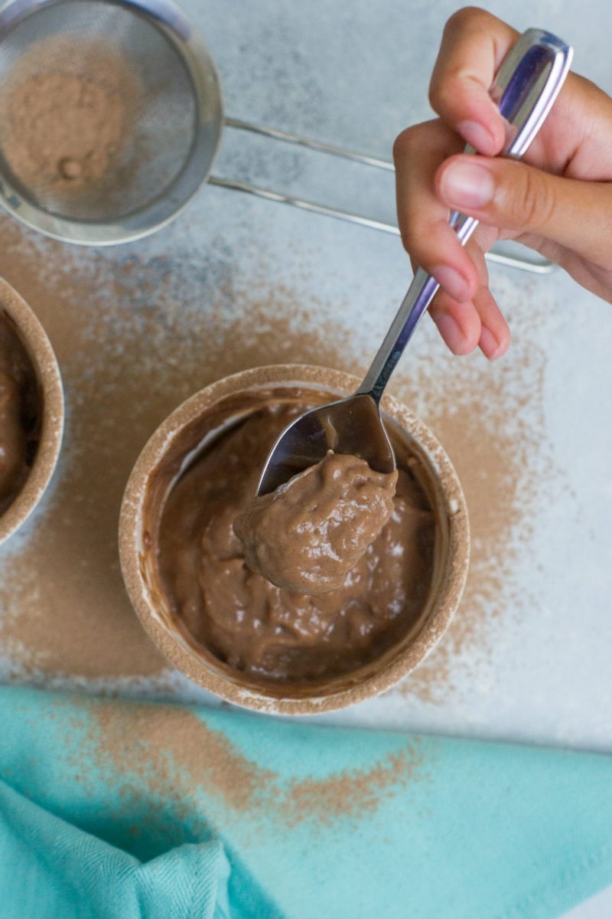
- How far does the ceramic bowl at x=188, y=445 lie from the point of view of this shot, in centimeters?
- That's 35.0 cm.
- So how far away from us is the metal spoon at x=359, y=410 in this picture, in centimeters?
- The depth is 33.1 cm.
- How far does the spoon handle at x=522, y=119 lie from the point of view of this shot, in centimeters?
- The spoon handle at x=522, y=119 sits about 30.0 cm away.
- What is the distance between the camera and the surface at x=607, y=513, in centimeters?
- 39.0 cm.
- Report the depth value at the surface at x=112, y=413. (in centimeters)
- 37.4 cm, roughly.
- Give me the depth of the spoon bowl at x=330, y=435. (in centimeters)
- The spoon bowl at x=330, y=435 sits about 33.1 cm away.
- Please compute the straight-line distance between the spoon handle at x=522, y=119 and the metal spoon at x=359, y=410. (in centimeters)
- roughly 8.1 cm
